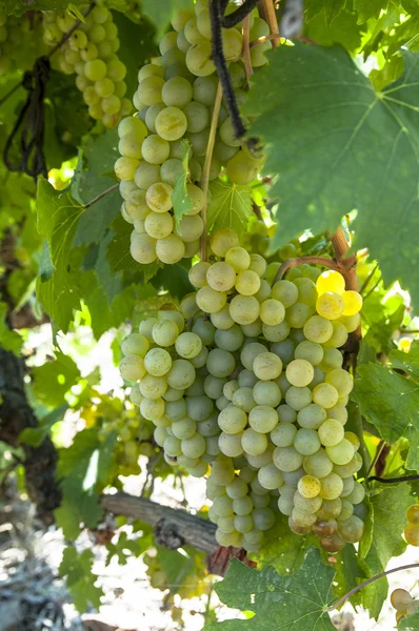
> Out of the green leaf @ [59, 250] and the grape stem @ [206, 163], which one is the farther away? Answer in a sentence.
The green leaf is farther.
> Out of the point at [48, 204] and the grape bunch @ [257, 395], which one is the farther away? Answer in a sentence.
The point at [48, 204] is farther.
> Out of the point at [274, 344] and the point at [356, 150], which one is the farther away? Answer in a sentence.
The point at [274, 344] is farther.
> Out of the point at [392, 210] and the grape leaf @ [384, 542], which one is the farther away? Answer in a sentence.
The grape leaf @ [384, 542] is farther.
